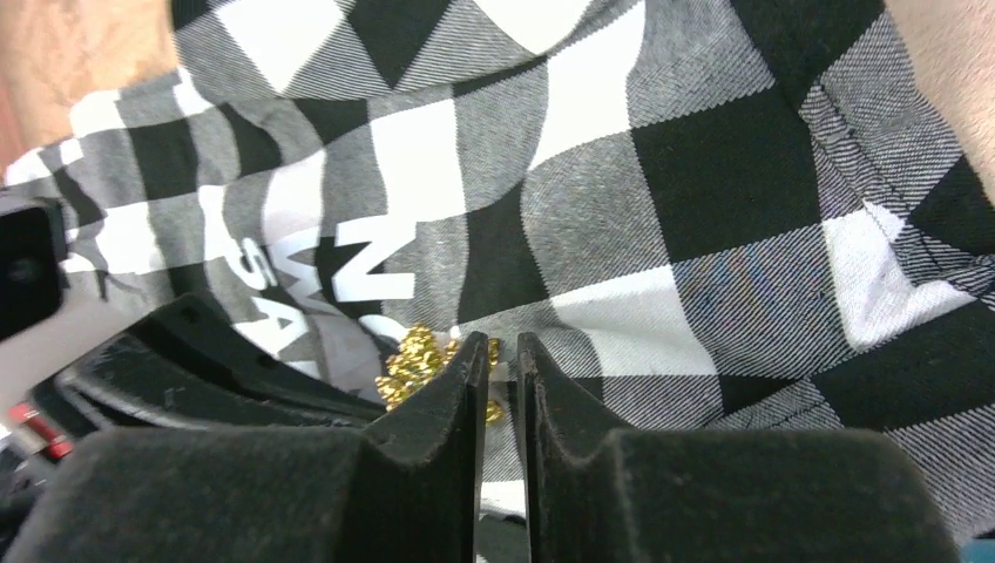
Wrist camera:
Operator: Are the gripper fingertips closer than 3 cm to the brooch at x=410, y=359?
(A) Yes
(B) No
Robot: B
